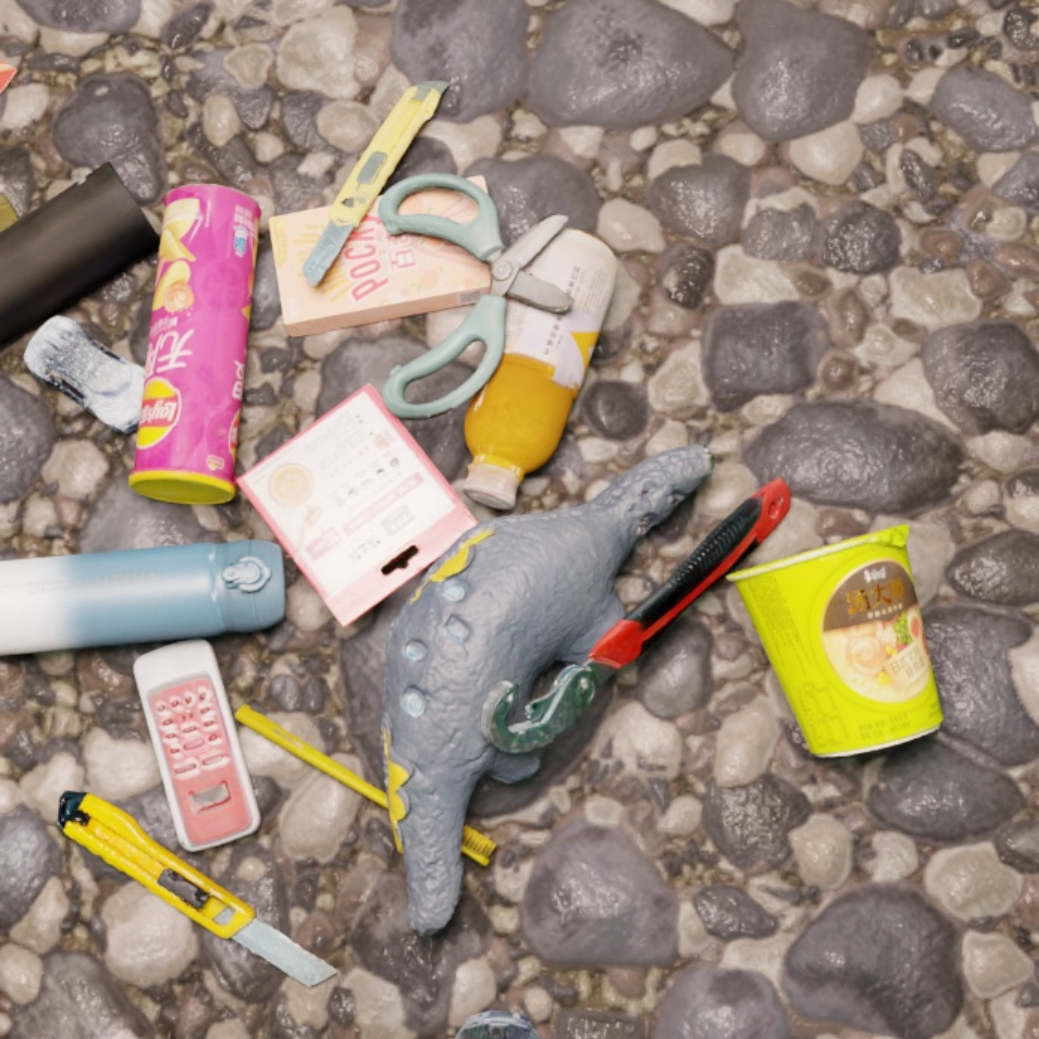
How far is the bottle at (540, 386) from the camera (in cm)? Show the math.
Opposite edges: (590, 233), (481, 505)
Real span across the view ≈ 19.5 cm
Span in the image = sqrt((590 - 481)^2 + (505 - 233)^2) = 293 px
Focal length ≈ 1370 px
Distance from the camera = focal length * real span / span in the image = 1370 * 19.5 / 293 = 91.2 cm
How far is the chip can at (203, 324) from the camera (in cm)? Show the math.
Opposite edges: (211, 185), (183, 505)
Real span across the view ≈ 22.1 cm
Span in the image = sqrt((211 - 183)^2 + (505 - 185)^2) = 321 px
Distance from the camera = focal length * real span / span in the image = 1370 * 22.1 / 321 = 94.3 cm
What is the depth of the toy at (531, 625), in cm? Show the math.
Opposite edges: (689, 445), (410, 928)
Real span across the view ≈ 35.1 cm
Span in the image = sqrt((689 - 410)^2 + (928 - 445)^2) = 558 px
Distance from the camera = focal length * real span / span in the image = 1370 * 35.1 / 558 = 86.2 cm
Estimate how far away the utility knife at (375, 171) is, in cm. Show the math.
Opposite edges: (433, 81), (303, 276)
Real span across the view ≈ 16.5 cm
Span in the image = sqrt((433 - 303)^2 + (276 - 81)^2) = 234 px
Distance from the camera = focal length * real span / span in the image = 1370 * 16.5 / 234 = 96.6 cm
